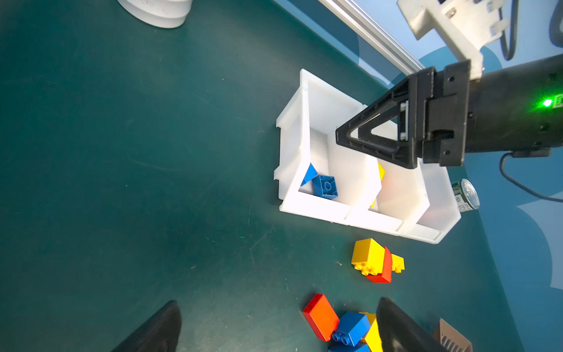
Prompt: Does moving the yellow plastic brick near 397,267 to the image centre require decreasing its x-coordinate?
Response: yes

Prompt: Should a hand pushing the red lego near 321,317 toward the gripper rest on its right side, camera's view?
Response: yes

Prompt: Sorting by position in the frame with the highest in the image listed first, which of the yellow plastic brick near 397,267 or the blue lego near 354,325 comes first?
Response: the yellow plastic brick

